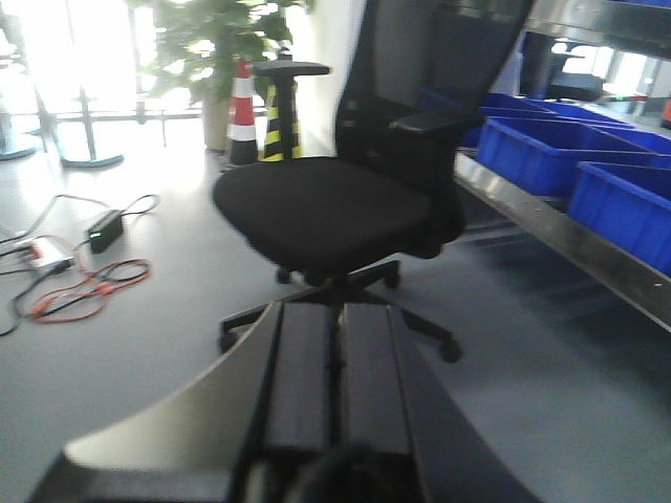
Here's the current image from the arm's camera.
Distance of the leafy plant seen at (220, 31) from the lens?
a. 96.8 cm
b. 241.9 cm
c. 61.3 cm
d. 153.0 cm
b
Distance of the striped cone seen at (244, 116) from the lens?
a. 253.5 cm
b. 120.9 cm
a
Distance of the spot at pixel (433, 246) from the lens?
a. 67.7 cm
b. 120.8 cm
b
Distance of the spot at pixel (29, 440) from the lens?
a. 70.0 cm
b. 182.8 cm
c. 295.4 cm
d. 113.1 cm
d
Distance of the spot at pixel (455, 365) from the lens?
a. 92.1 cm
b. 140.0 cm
b
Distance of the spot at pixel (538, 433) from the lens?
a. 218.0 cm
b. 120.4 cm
b
